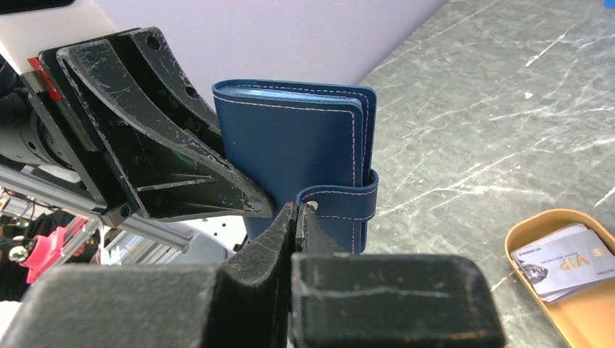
**What's the z-distance of the surface at (278, 93) from the camera?**
Around 14.1 cm

**What is the distance between the camera and the surface at (152, 110)?**
Around 15.6 cm

**between the surface at (98, 25) and the surface at (329, 93) which is further from camera**
The surface at (98, 25)

**What's the z-distance of the surface at (107, 48) from the camera?**
Around 15.0 cm

**Which object has the greater depth, the surface at (599, 107) or the surface at (443, 106)?**
The surface at (443, 106)

